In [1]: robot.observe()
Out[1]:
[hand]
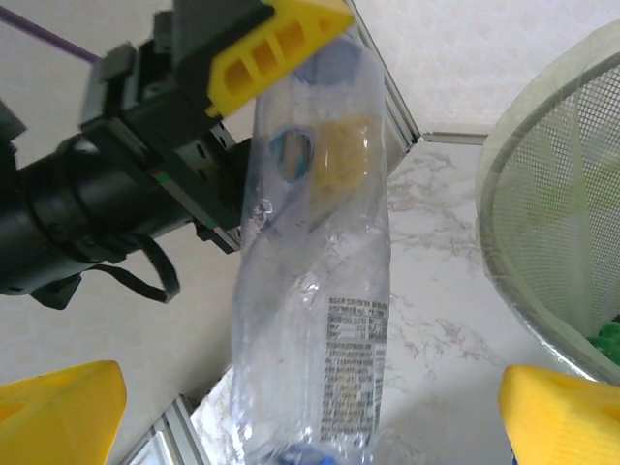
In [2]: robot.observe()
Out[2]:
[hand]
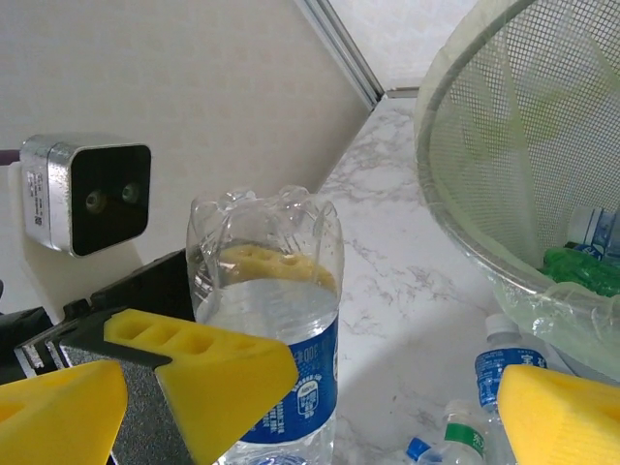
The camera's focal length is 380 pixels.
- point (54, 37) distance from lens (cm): 50.6
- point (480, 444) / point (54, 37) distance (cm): 69.4
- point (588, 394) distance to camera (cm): 7.3
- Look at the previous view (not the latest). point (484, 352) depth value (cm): 45.6
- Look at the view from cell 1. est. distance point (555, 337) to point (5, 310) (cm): 62.8
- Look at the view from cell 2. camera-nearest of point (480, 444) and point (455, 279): point (480, 444)
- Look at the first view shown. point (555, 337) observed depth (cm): 16.1
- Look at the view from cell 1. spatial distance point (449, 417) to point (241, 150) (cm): 39.3
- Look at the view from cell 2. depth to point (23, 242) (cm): 14.1
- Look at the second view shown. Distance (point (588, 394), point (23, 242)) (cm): 17.7
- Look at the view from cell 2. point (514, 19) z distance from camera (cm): 26.3
